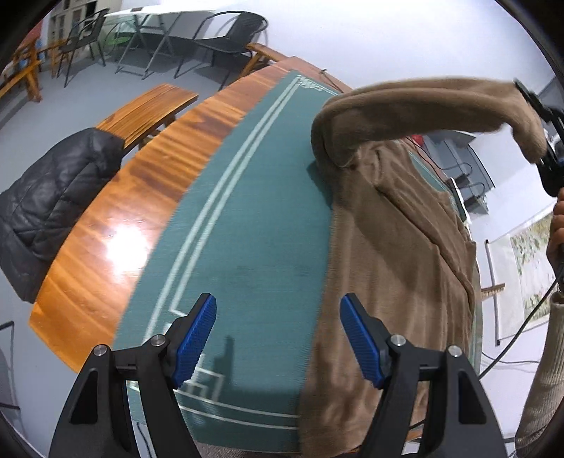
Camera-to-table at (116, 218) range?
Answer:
Looking through the camera, the table at (116, 218) is about 6.7 in away.
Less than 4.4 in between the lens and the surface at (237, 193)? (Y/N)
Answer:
N
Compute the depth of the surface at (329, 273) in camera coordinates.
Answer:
Looking through the camera, the surface at (329, 273) is about 9.2 in away.
